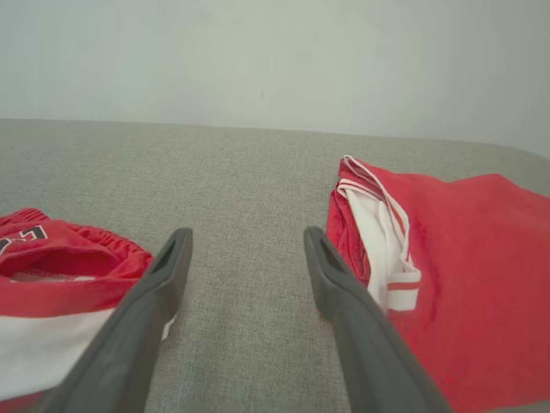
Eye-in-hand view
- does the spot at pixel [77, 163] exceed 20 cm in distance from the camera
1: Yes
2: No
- 1
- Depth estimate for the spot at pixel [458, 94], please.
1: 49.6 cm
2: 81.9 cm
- 1
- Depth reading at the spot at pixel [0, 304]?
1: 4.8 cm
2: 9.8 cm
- 2
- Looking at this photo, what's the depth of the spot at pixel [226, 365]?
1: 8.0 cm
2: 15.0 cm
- 2
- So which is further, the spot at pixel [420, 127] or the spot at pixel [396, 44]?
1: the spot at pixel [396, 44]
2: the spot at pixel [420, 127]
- 2
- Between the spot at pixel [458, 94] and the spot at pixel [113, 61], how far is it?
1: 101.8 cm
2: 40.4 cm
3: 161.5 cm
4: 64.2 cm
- 4
